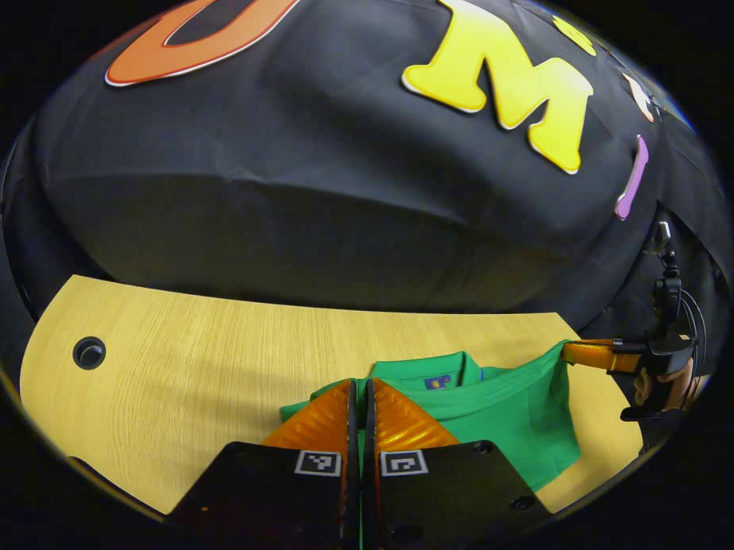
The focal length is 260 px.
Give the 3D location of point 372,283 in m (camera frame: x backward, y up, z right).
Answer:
(-0.341, -0.013, 0.007)

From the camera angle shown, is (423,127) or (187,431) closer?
(187,431)

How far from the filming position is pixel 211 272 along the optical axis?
0.27m

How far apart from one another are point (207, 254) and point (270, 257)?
80 mm

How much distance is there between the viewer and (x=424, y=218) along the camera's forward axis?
0.29 meters

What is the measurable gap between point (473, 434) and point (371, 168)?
339mm

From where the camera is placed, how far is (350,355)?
10.99 inches

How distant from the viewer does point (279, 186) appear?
23.6 cm

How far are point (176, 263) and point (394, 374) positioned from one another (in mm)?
302

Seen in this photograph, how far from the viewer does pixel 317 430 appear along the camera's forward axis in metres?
0.09

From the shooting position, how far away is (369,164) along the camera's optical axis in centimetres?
24.3

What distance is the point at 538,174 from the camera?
0.28 meters

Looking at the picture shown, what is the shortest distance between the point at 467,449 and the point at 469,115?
33.2cm

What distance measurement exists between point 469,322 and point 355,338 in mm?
213

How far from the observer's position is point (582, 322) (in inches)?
24.82

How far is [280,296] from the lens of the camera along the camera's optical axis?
320 millimetres

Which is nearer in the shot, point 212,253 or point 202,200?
point 202,200

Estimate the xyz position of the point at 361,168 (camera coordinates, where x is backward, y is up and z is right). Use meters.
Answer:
(-0.244, 0.126, -0.006)

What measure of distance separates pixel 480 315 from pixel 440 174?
304 millimetres

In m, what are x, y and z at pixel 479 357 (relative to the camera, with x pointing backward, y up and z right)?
(-0.332, -0.138, 0.167)

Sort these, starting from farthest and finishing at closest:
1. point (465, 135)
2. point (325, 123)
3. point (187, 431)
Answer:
point (465, 135) → point (325, 123) → point (187, 431)

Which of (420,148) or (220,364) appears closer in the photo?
(220,364)

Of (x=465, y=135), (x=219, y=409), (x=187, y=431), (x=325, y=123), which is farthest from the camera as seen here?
(x=465, y=135)
